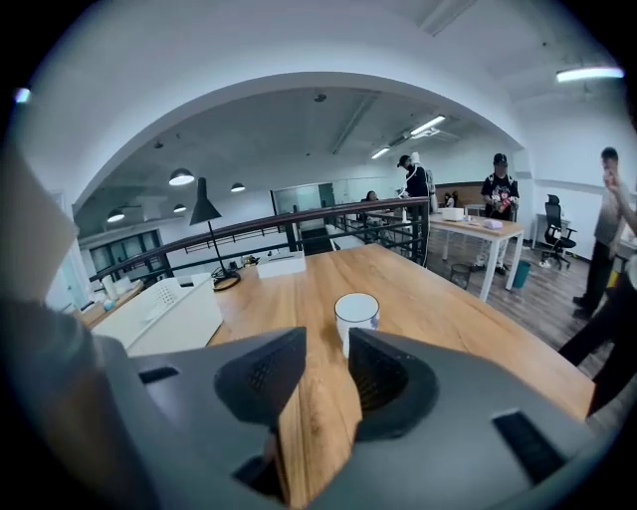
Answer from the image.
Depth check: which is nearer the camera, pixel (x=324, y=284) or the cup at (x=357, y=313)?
The nearer one is the cup at (x=357, y=313).
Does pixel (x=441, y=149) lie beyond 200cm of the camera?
yep
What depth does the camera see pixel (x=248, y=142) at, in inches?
About 136.5in from the camera.
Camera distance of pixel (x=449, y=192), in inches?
The depth is 140.7in.
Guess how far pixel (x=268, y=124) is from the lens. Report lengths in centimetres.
Roughly 291.8cm.
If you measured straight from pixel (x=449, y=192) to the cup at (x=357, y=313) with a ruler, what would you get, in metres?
Estimated: 5.363m.
